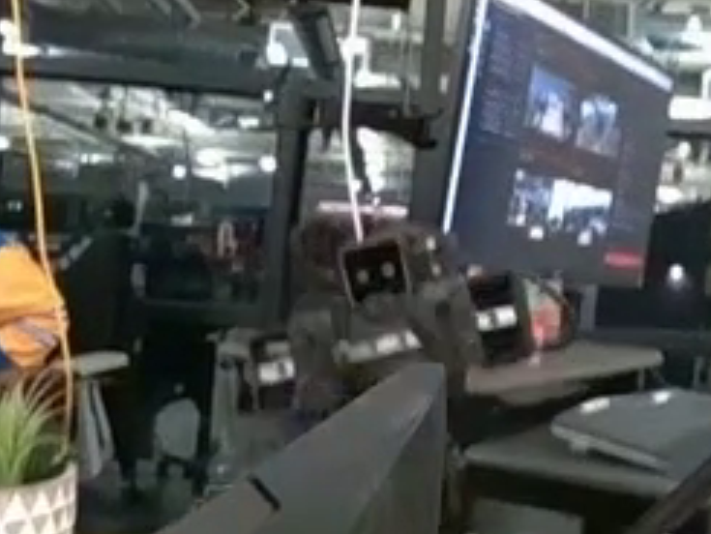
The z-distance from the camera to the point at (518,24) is 117.2 centimetres.
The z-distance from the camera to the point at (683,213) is 299.1 centimetres.
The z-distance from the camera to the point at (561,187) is 129.0 centimetres.
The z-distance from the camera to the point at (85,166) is 335.8 centimetres.
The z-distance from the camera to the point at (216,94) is 333.3 centimetres.
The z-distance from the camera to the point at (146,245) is 336.4 centimetres.
